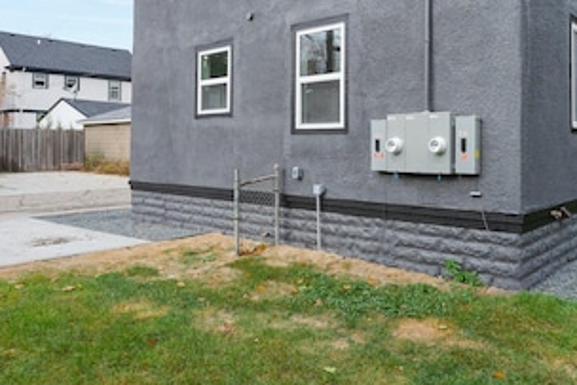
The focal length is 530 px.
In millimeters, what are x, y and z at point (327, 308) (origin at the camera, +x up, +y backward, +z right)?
(-990, -4807, 379)

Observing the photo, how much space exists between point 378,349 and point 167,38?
714cm

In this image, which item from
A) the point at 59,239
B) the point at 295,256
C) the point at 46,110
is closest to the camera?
the point at 295,256

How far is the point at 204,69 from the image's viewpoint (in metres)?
8.66

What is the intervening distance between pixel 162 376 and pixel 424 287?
2527 mm

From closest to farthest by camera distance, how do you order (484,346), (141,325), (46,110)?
(484,346)
(141,325)
(46,110)

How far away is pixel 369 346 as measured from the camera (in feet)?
12.9

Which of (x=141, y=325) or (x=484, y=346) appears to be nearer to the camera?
(x=484, y=346)

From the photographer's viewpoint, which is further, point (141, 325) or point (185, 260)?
point (185, 260)

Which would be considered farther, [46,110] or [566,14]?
[46,110]

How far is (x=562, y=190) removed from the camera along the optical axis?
565cm

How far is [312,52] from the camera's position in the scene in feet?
22.1

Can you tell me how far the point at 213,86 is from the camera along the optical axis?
8501 mm

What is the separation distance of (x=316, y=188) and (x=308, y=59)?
5.45ft

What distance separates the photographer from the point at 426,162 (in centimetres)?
537

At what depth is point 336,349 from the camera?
3.90m

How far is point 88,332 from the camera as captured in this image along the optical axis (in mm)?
4480

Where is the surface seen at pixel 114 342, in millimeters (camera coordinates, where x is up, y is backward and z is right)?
(-1033, -4244, -1171)

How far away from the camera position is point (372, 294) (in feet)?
16.6

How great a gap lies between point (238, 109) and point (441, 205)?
3.66 m

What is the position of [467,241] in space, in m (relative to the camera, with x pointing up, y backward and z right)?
(-0.50, -5.25, 1.83)

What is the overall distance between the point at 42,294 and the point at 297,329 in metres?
2.60

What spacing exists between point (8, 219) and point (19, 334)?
7.29m
